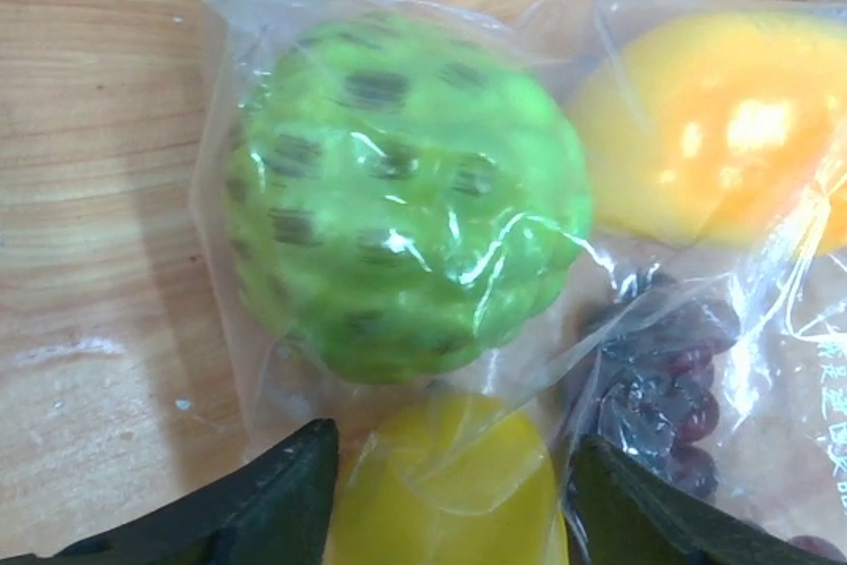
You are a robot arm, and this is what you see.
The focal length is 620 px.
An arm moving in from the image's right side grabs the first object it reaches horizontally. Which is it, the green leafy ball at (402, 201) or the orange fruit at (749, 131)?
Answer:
The orange fruit
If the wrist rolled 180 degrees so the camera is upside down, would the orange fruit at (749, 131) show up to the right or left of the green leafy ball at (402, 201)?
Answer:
Left
